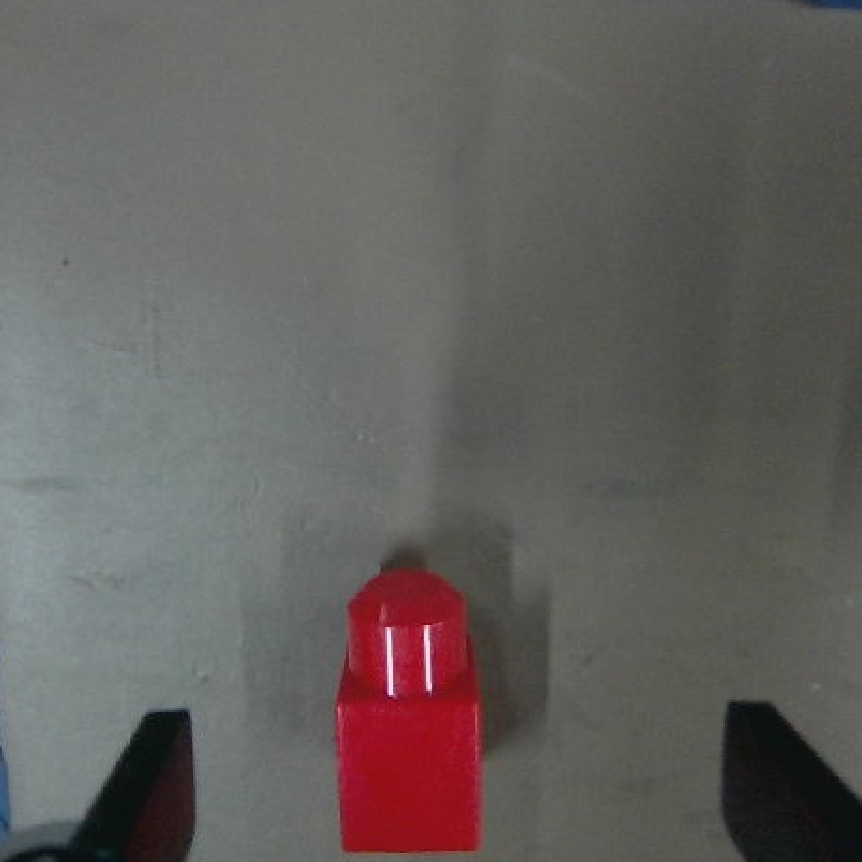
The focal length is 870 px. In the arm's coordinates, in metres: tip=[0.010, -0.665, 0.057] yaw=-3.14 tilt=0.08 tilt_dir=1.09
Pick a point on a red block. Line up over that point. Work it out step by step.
Red block: at (408, 712)
Spot straight below the gripper: (448, 651)
Offset right in the image ~ -0.009 m
Offset up in the image ~ -0.011 m
Image right, in the arm's axes = (cos(yaw), sin(yaw)) = (cos(-3.14), sin(-3.14)) = (-1.000, -0.002)
Image up, in the arm's axes = (-sin(yaw), cos(yaw)) = (0.002, -1.000)
Move = offset right * image right + offset up * image up = -0.009 * (-1.000, -0.002) + (-0.011) * (0.002, -1.000) = (0.009, 0.011) m
New position = tip + move = (0.010, -0.665) + (0.009, 0.011) = (0.019, -0.654) m
Distance to move = sqrt(0.009**2 + 0.011**2) = 0.014 m
Lined up to begin with (within 0.02 m)? 0.014 < 0.02, so yes
